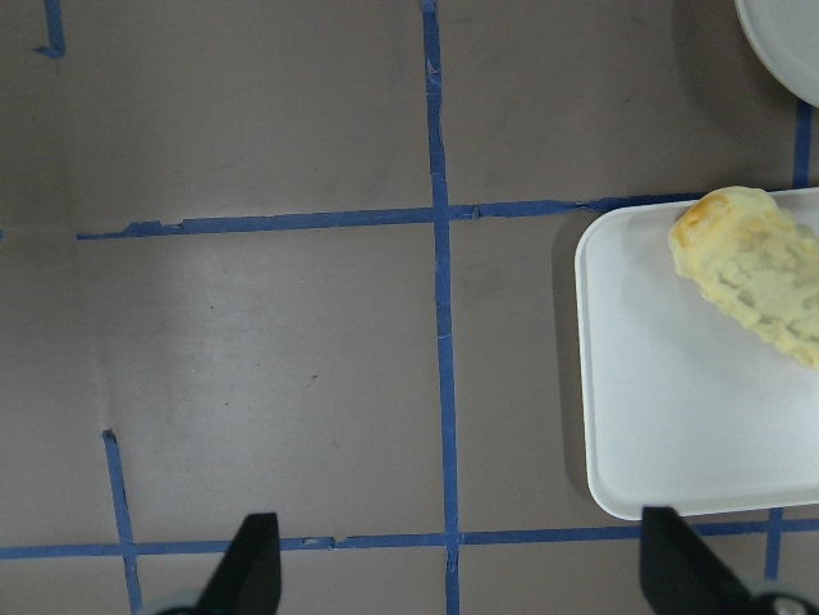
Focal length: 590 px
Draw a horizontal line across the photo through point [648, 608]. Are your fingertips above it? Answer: Yes.
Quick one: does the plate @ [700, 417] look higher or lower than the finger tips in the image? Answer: The plate @ [700, 417] is higher in the image.
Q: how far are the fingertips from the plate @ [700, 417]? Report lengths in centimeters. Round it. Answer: Close to 32 centimeters.
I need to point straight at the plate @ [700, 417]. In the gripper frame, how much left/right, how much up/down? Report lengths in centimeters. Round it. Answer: Shift 19 centimeters to the right and 4 centimeters down.
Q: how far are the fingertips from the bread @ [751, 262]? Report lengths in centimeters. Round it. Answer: Close to 28 centimeters.
